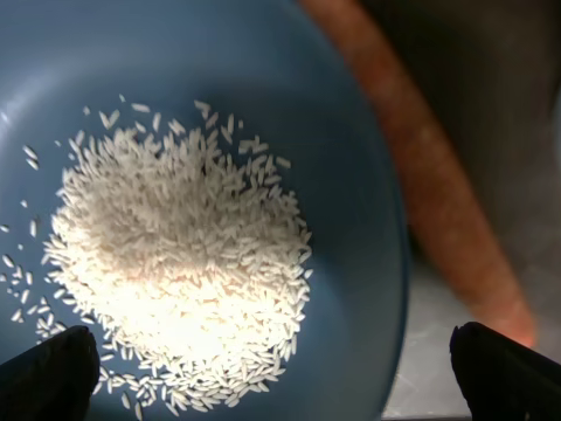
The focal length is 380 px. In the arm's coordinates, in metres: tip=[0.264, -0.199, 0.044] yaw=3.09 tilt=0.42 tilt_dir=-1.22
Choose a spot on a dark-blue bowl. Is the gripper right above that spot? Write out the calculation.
Dark-blue bowl: at (7, 63)
Spot straight below the gripper: (289, 295)
Offset right in the picture: about -0.111 m
Offset up in the picture: about 0.086 m
Picture right, in the arm's axes = (cos(yaw), sin(yaw)) = (cos(3.09), sin(3.09)) = (-0.999, 0.052)
Picture up, in the arm's axes = (-sin(yaw), cos(yaw)) = (-0.052, -0.999)
Move = offset right * picture right + offset up * picture up = -0.111 * (-0.999, 0.052) + 0.086 * (-0.052, -0.999) = (0.106, -0.092) m
Goal = tip + move = (0.264, -0.199) + (0.106, -0.092) = (0.370, -0.291) m
Distance to move = sqrt(0.106^2 + (-0.092)^2) = 0.140 m
Lined up (within 0.02 m)? 0.140 >= 0.02, so no
